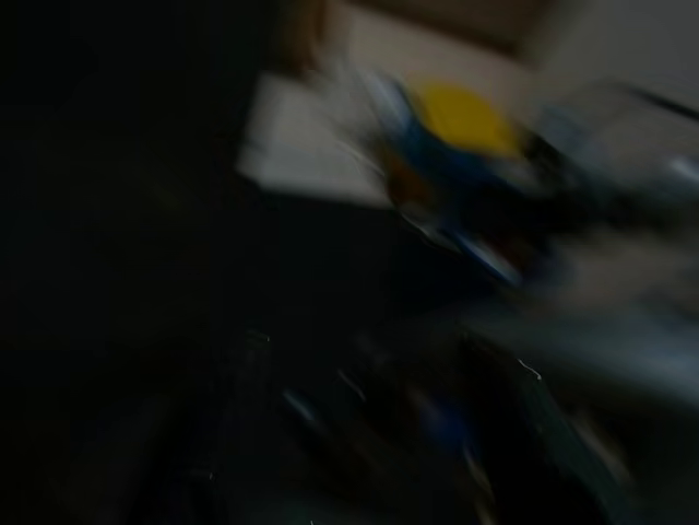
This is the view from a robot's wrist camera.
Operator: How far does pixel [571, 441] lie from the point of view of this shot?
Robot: 0.069 meters
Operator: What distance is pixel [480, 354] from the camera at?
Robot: 0.096 meters
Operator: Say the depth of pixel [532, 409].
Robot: 0.074 meters
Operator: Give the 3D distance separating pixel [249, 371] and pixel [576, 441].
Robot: 0.061 meters
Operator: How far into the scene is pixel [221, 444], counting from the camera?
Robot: 0.072 meters
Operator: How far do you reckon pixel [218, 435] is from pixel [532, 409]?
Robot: 0.052 meters
